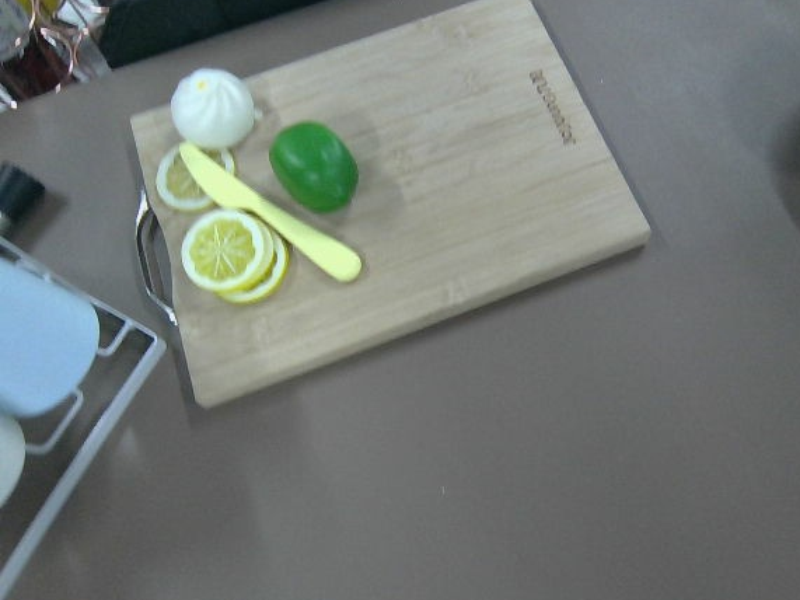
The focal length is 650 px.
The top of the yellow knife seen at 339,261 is 3 cm above the tabletop.
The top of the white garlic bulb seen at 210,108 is 6 cm above the tabletop.
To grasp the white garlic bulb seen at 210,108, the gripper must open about 6 cm.
